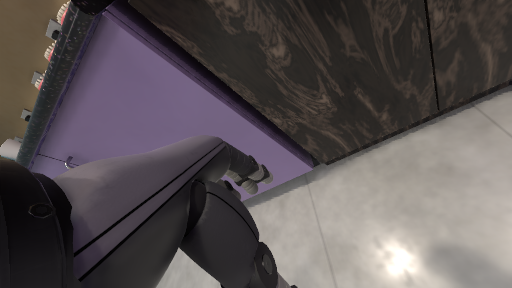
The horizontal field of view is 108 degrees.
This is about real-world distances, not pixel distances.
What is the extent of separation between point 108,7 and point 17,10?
763mm

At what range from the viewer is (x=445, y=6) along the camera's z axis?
36.5 centimetres

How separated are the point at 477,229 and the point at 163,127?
0.854 meters

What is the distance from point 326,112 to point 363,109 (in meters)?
0.111

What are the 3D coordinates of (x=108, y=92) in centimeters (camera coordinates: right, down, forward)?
(-32.4, -11.3, 41.6)

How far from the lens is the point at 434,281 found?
492 mm

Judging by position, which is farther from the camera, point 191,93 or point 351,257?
point 351,257

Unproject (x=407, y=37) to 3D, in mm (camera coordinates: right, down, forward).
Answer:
(324, -228, 406)

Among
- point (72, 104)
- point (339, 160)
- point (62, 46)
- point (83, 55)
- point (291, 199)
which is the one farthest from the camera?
point (291, 199)

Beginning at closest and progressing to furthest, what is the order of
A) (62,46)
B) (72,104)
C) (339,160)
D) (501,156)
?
(62,46) < (72,104) < (501,156) < (339,160)

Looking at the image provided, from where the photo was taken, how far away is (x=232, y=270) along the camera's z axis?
0.249 feet

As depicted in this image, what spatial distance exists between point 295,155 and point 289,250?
0.413 meters

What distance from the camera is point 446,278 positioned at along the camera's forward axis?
1.580ft

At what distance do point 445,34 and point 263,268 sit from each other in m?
0.592

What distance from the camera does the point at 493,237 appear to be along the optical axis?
0.461 m

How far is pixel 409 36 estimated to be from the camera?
0.404 meters

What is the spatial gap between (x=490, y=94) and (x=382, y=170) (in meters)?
0.373

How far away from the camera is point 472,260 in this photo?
46.7cm

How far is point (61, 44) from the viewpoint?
30.8 cm

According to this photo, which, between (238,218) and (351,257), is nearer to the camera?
(238,218)

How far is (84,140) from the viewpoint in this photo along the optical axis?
52.5 centimetres

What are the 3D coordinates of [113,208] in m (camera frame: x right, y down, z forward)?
(-0.035, 0.016, 0.047)

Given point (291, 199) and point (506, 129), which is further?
point (291, 199)
